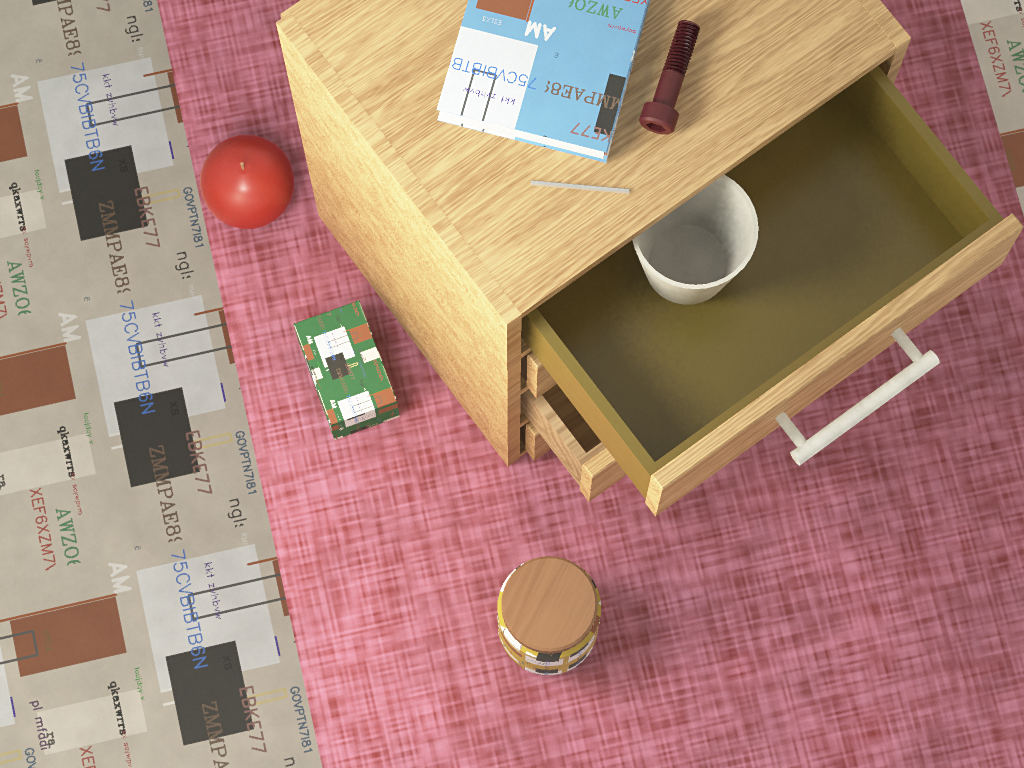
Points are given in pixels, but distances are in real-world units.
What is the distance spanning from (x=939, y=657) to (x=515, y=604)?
1.166 feet

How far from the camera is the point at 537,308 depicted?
75.71 inches

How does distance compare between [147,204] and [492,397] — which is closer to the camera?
[492,397]

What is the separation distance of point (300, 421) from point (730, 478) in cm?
35.2

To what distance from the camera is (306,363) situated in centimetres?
224.1

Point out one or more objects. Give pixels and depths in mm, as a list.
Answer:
- bolt [670,81]: 1837 mm
- cup [700,243]: 1931 mm

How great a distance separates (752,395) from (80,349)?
133.6cm

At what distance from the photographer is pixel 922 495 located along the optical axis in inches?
87.45

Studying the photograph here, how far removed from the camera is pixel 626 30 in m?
1.845

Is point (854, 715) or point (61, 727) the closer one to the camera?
point (854, 715)

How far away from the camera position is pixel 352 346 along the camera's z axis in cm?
219.6

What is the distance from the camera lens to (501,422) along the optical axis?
2.108 m

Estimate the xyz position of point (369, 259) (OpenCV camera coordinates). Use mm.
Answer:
(-113, -99, 2181)

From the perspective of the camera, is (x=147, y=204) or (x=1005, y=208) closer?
(x=1005, y=208)

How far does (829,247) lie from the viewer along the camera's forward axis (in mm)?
1934

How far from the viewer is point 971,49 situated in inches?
91.22

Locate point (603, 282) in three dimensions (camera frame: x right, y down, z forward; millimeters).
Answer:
(64, -71, 1928)

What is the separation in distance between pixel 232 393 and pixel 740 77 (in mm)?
1248
